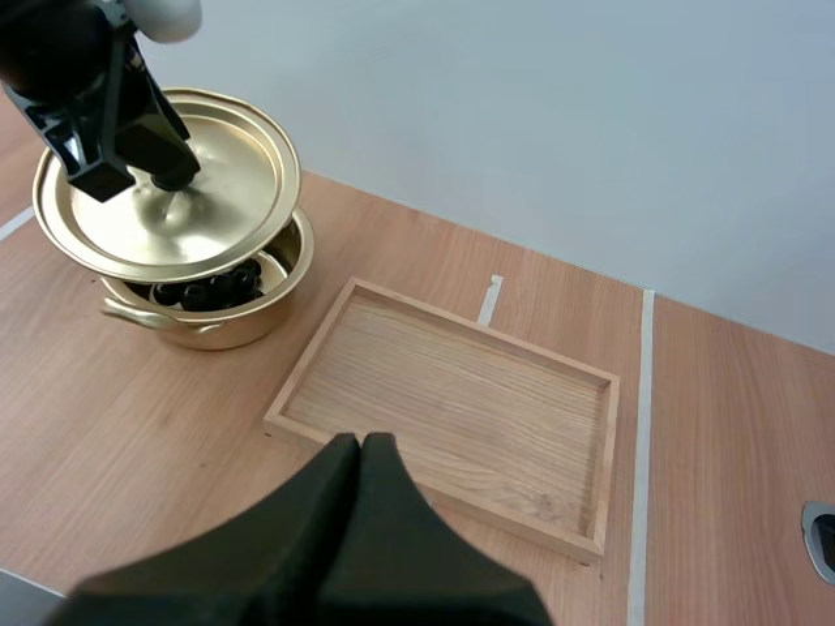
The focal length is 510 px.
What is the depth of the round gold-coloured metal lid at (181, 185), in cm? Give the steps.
Physical size ≈ 16.8 cm
Edge pixels: (60, 248), (284, 134)
Apparent size = sqrt((284 - 60)^2 + (248 - 134)^2) = 251 px
Depth = focal length * physical size / apparent size = 510 * 16.8 / 251 = 34.1 cm
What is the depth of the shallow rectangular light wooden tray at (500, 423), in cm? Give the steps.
Physical size ≈ 25.8 cm
Edge pixels: (306, 348), (610, 473)
Apparent size = sqrt((610 - 306)^2 + (473 - 348)^2) = 329 px
Depth = focal length * physical size / apparent size = 510 * 25.8 / 329 = 40.0 cm
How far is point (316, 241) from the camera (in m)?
0.52
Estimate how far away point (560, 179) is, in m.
0.49
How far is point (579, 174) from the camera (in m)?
0.48
